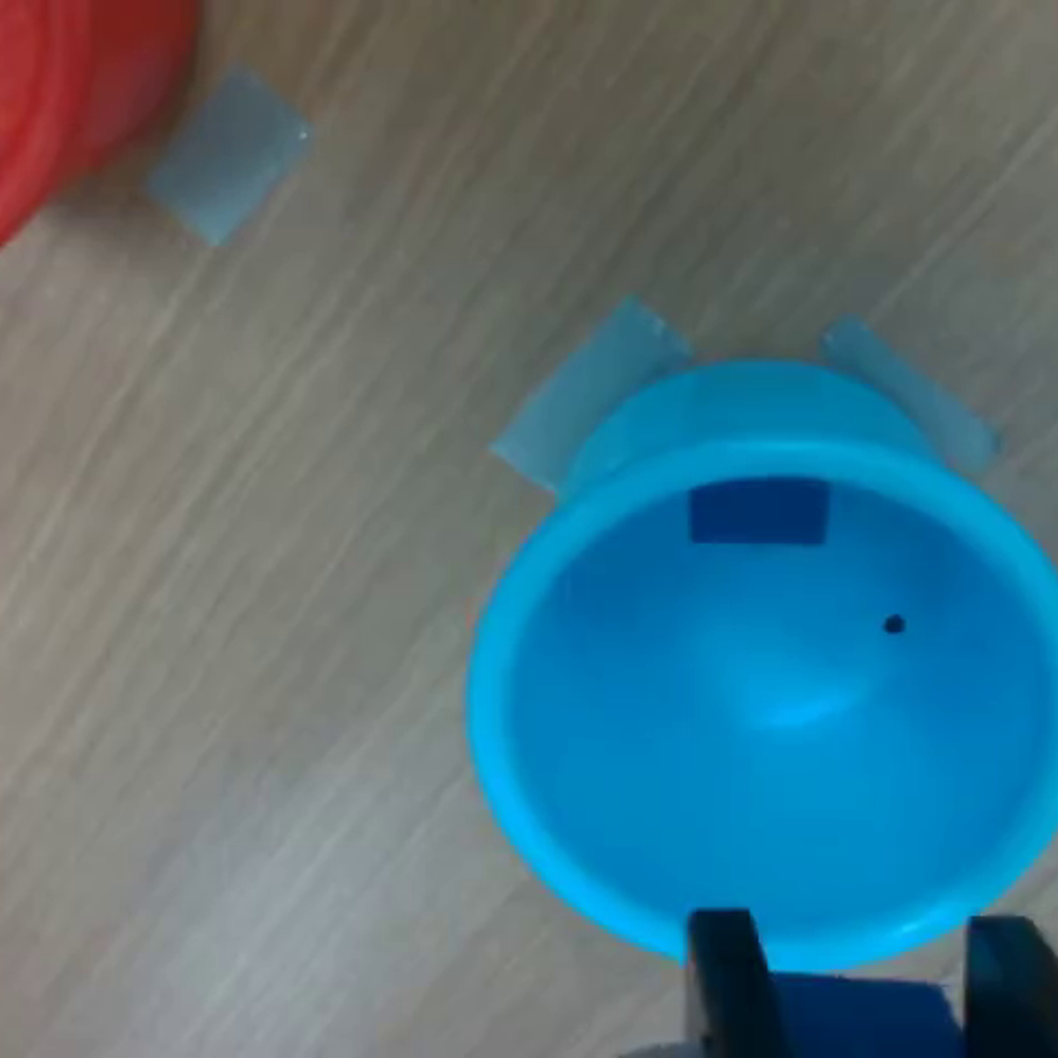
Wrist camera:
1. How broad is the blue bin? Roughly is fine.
103 mm
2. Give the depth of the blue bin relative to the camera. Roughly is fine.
293 mm
